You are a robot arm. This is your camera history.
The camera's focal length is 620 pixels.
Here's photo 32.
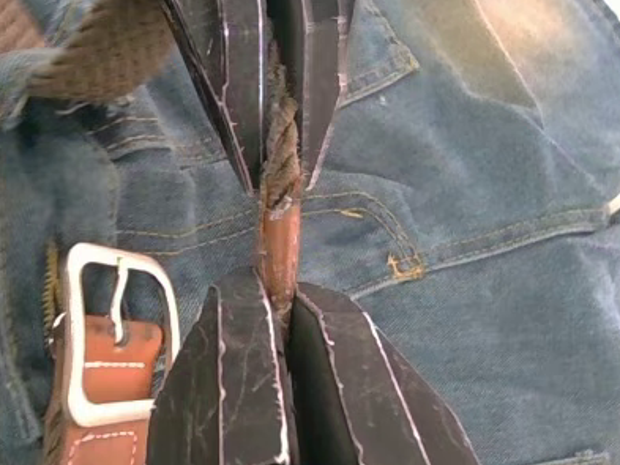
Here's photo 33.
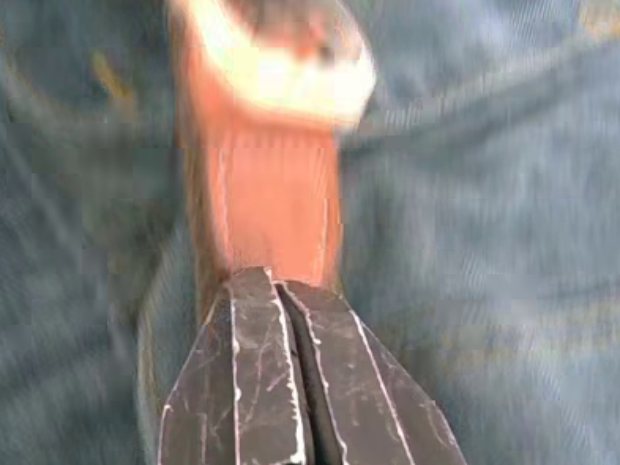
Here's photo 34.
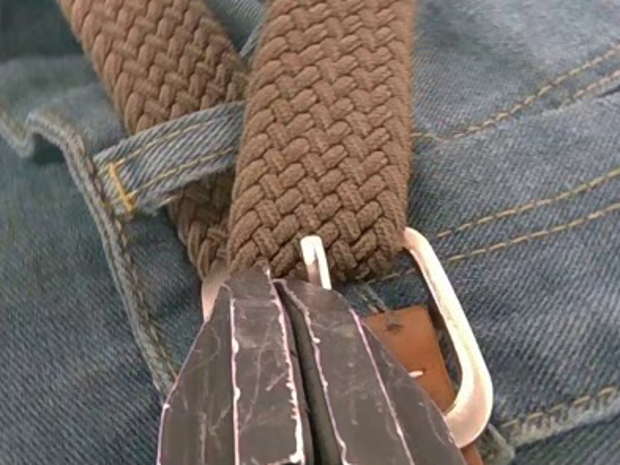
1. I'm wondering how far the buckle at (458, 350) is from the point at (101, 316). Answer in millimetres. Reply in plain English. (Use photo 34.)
Close to 68 mm.
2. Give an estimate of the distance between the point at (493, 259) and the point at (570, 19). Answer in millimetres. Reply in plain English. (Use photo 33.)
Best guess: 90 mm.
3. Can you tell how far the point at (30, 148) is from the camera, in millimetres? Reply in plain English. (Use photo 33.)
Its depth is about 127 mm.
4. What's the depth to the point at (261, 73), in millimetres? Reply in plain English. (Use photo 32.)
About 104 mm.
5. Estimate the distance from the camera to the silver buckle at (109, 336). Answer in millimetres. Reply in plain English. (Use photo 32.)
I'd say 159 mm.
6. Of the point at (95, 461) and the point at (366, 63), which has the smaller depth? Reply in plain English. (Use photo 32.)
Should be the point at (95, 461).
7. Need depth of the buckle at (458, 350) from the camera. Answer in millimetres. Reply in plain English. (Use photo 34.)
Approximately 108 mm.
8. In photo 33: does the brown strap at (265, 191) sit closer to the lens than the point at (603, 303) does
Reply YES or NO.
YES
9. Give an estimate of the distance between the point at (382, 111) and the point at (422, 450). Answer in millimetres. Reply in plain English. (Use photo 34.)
It comes to 70 mm.
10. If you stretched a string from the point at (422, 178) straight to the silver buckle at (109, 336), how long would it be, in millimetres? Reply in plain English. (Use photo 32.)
Around 161 mm.
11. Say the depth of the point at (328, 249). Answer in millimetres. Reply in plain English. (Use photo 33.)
115 mm or so.
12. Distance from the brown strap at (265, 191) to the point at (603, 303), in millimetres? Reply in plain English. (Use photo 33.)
I'd say 91 mm.
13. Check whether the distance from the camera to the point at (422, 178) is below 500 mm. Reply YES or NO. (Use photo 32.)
YES
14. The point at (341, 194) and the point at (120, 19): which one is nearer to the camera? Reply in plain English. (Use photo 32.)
The point at (120, 19) is nearer.
